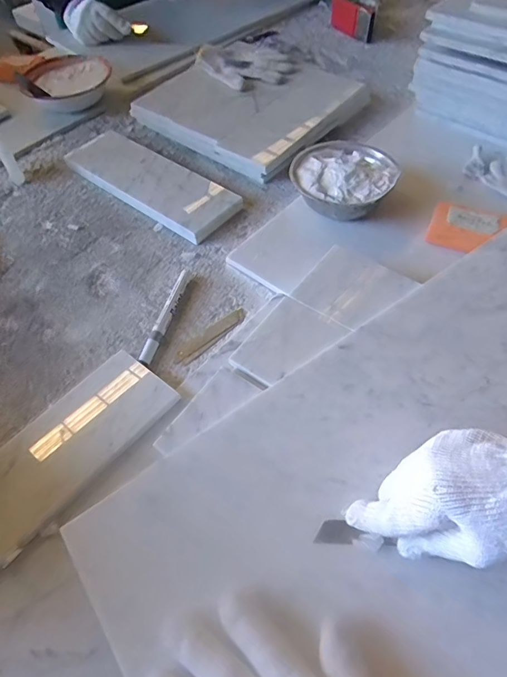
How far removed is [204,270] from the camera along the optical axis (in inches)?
23.61

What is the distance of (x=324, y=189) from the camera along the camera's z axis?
1.974 feet

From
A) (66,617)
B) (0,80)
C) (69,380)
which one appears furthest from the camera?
(0,80)

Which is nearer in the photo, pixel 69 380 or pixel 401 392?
pixel 401 392

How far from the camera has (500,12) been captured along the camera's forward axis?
62.8 cm

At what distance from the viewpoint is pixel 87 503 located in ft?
1.335

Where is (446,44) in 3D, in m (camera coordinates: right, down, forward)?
(0.282, -0.430, 0.652)

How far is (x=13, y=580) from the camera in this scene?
1.241ft

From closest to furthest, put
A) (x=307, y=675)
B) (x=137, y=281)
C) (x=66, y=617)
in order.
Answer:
(x=307, y=675) → (x=66, y=617) → (x=137, y=281)

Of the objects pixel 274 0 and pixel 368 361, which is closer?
pixel 368 361

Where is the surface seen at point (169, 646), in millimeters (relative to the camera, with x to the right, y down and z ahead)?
(-56, 203, 295)

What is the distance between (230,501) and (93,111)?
76.4 cm

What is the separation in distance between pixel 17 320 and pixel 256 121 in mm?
497

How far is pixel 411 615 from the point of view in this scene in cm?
31.2

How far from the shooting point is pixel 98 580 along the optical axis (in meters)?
0.326

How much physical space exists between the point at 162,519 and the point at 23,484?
0.555ft

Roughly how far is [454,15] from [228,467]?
2.301ft

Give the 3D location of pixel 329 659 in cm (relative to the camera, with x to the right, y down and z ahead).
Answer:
(4.8, 20.3, 28.3)

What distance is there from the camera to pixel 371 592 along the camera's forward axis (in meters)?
0.321

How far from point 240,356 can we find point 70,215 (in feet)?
1.306

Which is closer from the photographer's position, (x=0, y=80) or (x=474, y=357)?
(x=474, y=357)

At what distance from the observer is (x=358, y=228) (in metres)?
0.616

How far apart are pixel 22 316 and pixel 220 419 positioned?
1.053 ft
